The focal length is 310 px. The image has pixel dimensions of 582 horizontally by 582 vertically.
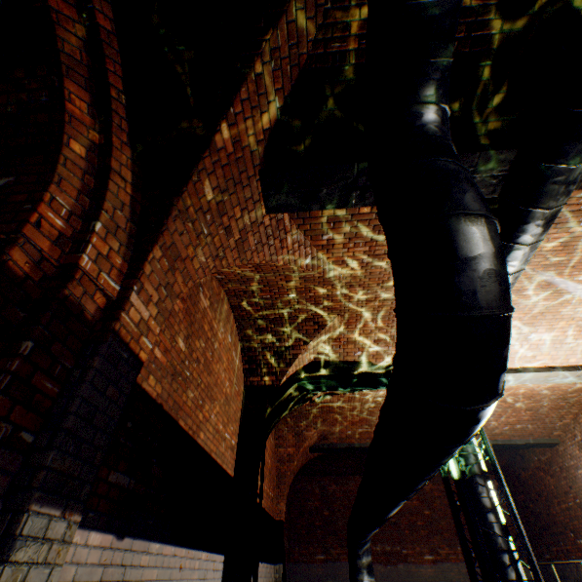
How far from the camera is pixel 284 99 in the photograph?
3098 millimetres

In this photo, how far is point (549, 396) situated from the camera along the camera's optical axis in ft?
28.4

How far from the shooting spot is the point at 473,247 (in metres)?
1.61

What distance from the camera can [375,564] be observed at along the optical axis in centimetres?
1219

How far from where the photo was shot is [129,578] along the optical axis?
2.47m

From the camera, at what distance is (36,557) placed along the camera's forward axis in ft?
4.93

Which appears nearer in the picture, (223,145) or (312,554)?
(223,145)

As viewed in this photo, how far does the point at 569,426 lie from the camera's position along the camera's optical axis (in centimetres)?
968

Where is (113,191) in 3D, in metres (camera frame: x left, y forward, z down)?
(1.36, 2.39, -0.76)

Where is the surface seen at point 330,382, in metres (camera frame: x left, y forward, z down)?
(-0.91, 7.10, 2.09)

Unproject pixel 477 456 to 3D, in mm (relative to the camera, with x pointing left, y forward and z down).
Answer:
(-3348, 5600, 2986)

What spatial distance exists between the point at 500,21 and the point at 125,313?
3989 mm

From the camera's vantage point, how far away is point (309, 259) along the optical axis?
15.6ft

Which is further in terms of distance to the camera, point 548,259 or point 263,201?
point 548,259

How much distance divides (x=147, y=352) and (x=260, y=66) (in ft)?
8.80

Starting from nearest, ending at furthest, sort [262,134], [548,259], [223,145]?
[223,145], [262,134], [548,259]

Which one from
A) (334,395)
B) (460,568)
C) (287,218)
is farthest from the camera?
(460,568)

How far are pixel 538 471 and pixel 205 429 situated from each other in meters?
13.1

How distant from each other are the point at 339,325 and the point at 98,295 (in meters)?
4.70

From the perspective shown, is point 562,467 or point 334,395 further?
point 562,467

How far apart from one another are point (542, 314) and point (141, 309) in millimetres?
6894

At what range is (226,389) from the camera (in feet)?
17.5

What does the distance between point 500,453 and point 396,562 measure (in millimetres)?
6015
